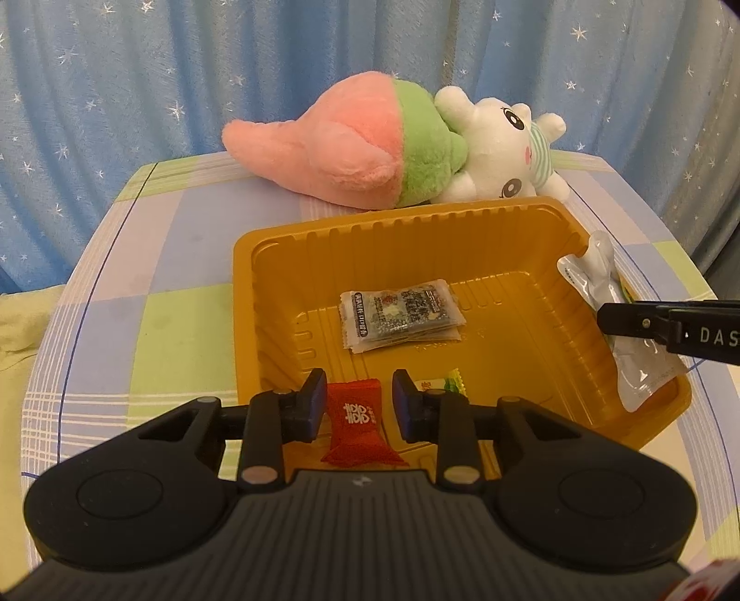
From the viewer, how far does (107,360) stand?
228mm

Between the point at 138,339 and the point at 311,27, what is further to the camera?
the point at 311,27

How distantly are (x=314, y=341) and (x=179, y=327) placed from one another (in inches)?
4.51

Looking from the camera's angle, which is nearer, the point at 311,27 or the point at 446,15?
the point at 446,15

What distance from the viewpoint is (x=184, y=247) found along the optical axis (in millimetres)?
311

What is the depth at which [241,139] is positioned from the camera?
0.330 metres

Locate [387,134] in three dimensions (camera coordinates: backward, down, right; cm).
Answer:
(-25.8, -12.9, 2.1)

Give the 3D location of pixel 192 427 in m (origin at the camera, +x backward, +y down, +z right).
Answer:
(-0.075, 0.034, -0.043)

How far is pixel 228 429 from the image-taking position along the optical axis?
9.0 cm

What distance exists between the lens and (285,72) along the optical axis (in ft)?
1.438

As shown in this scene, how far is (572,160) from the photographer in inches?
18.39

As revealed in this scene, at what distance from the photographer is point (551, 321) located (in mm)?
263

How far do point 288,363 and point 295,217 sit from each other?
0.566 ft

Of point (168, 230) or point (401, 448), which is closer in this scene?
point (401, 448)

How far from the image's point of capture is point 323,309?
266 mm

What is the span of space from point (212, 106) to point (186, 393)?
42.5 cm

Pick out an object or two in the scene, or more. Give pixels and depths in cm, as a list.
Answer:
- red candy [356,426]: 17.9 cm
- gold plastic tray [463,222]: 25.4 cm
- plush toy [403,148]: 26.5 cm

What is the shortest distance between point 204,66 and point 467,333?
48.8 cm
